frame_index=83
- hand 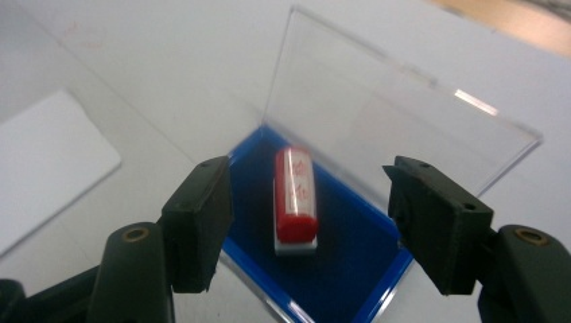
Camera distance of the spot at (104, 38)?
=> approx. 29.2 cm
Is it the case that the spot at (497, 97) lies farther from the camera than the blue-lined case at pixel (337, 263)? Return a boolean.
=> true
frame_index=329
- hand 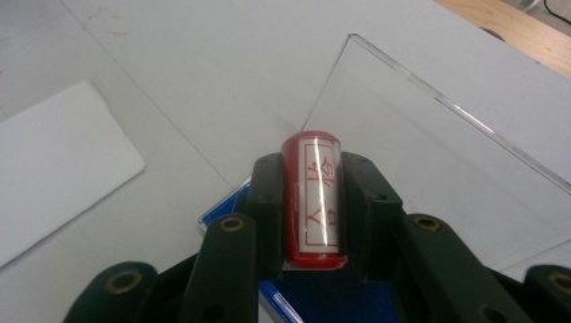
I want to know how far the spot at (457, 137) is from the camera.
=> approx. 23.5 cm
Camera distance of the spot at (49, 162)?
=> approx. 20.8 cm
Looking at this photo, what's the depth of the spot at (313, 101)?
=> approx. 24.6 cm
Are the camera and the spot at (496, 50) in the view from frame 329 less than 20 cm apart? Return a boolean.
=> false
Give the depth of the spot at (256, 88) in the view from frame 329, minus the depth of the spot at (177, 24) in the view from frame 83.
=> -5.1 cm
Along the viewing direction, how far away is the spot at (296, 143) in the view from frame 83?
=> approx. 22.7 cm
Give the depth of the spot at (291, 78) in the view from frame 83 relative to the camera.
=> approx. 26.1 cm
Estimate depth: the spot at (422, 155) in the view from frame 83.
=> approx. 22.0 cm
